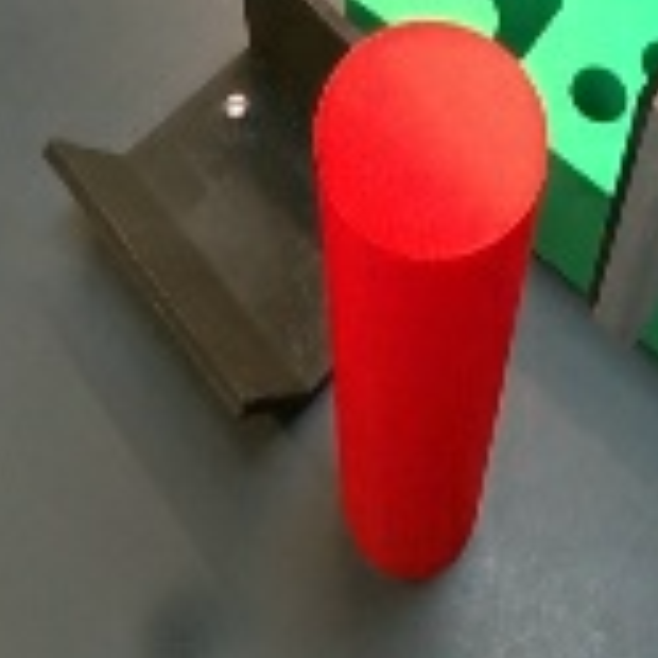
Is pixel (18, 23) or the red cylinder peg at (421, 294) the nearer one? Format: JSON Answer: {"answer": "red cylinder peg at (421, 294)"}
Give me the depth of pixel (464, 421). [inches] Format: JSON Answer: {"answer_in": 8.5}
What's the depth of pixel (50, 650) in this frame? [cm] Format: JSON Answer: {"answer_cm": 28.8}
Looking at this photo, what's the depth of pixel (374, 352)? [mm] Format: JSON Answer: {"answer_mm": 195}
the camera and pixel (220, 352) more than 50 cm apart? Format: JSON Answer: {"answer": false}
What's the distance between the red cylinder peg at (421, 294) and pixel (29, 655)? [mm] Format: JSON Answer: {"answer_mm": 187}
